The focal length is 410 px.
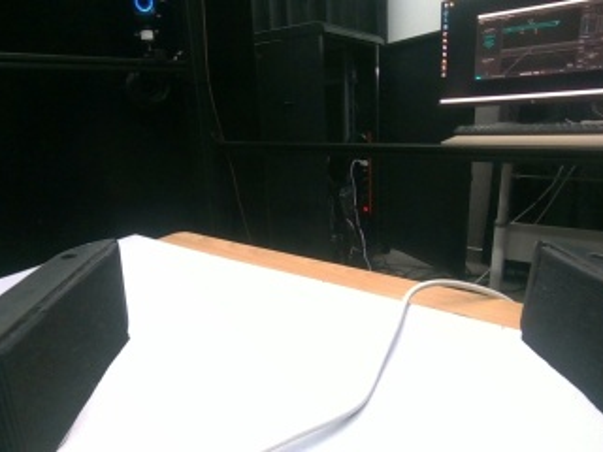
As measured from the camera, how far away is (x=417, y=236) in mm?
2204

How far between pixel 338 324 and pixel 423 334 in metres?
0.081

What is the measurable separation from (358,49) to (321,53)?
0.530 m

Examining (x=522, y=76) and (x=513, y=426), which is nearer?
(x=513, y=426)

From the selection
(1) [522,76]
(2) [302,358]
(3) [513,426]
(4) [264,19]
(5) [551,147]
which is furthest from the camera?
(4) [264,19]

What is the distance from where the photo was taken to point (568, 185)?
183.6 centimetres

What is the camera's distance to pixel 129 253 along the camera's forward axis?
2.119 ft

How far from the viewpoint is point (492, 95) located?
5.122 feet

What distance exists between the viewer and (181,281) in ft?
1.754

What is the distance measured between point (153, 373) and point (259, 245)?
1.492m

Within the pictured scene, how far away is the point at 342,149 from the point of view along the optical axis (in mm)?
1277

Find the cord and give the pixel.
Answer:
[387, 358]

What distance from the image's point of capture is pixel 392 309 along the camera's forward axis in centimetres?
44.7

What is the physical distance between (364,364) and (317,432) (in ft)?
0.286

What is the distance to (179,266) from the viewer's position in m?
0.585

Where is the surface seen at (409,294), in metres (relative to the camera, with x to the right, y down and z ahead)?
(0.116, 0.074, 0.449)

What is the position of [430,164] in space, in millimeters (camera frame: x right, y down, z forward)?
(632, -301, 2056)

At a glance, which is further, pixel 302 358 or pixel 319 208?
pixel 319 208
